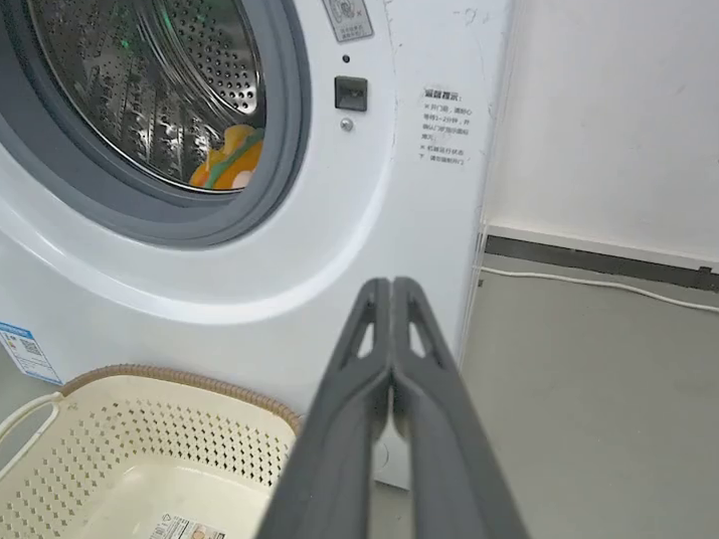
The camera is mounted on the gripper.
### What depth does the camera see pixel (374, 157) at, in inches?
It's about 14 inches away.

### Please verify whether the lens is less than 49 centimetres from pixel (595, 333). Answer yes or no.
no

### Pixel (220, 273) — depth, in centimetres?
48 centimetres or so.

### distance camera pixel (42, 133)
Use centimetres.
Around 49 centimetres.

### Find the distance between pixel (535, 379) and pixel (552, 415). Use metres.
It comes to 0.07 metres.

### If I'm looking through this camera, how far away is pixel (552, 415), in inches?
Roughly 27 inches.

